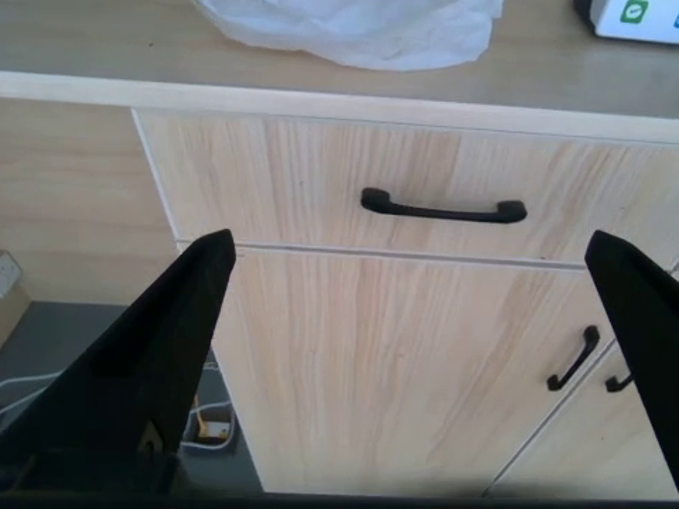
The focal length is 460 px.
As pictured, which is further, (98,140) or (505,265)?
(98,140)

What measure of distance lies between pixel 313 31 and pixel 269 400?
1.629ft

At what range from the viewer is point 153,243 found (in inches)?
43.63

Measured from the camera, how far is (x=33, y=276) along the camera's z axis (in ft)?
4.02

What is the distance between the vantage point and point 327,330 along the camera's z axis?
1.658ft

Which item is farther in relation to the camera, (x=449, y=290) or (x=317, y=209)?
(x=449, y=290)

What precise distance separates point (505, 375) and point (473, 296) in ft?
0.54

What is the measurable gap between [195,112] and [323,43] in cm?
9.8

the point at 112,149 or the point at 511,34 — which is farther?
the point at 112,149

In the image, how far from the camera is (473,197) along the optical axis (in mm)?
356

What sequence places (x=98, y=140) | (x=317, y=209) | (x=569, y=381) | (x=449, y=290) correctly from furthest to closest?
(x=98, y=140) → (x=569, y=381) → (x=449, y=290) → (x=317, y=209)

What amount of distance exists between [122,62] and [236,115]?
0.09 m

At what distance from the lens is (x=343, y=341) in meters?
0.52

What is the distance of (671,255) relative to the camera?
38.6 cm

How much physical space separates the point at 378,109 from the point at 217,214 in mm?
165

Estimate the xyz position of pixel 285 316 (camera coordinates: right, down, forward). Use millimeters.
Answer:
(-55, 65, 491)

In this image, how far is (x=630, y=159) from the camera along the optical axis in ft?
1.05

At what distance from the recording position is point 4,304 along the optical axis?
4.067ft

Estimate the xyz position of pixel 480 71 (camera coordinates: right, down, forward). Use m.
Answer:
(0.103, -0.133, 0.331)

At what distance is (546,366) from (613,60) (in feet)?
1.12

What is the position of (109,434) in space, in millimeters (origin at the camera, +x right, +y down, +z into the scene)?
(-34, 27, 72)

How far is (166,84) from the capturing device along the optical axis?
1.016 feet

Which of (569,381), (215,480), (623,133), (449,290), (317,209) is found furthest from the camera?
(215,480)
